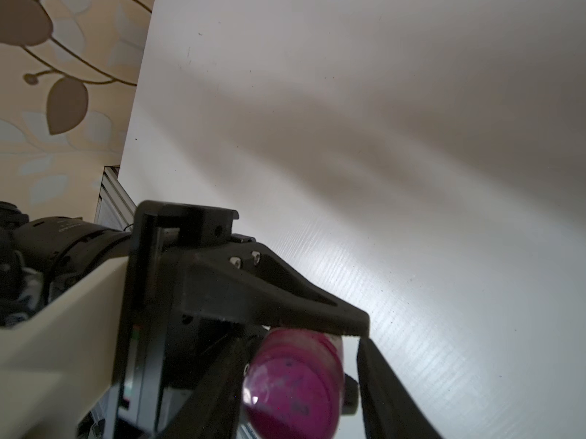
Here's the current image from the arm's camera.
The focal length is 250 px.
the spot at pixel 214,161 observed depth = 34 centimetres
the spot at pixel 353,220 / the spot at pixel 214,161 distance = 21 centimetres
the spot at pixel 327,19 z-depth = 24 centimetres
the spot at pixel 464,100/the spot at pixel 353,220 farther from lens = the spot at pixel 353,220
distance from camera to the spot at pixel 507,364 = 17 centimetres
est. distance the spot at pixel 464,100 to the spot at pixel 327,96 = 11 centimetres
distance from camera to the spot at pixel 41,255 = 13 centimetres
distance camera to the spot at pixel 327,96 = 24 centimetres
